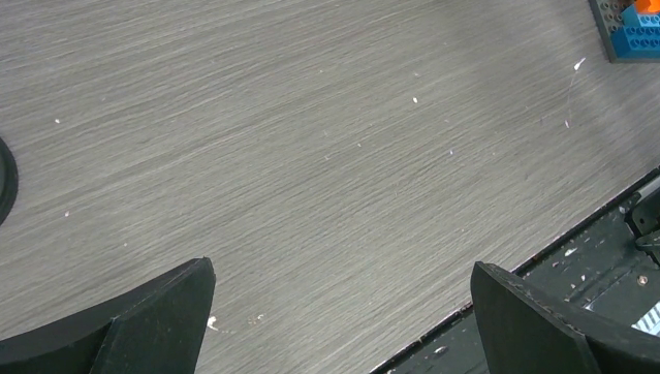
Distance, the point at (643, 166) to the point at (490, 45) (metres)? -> Roughly 0.232 metres in a straight line.
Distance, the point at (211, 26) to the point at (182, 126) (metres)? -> Roughly 0.099 metres in a straight line.
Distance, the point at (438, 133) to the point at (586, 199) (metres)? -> Roughly 0.183 metres in a straight line.
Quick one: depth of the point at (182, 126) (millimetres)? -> Estimated at 370 millimetres.
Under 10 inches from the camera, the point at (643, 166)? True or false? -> false
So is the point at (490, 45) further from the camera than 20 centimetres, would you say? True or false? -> true
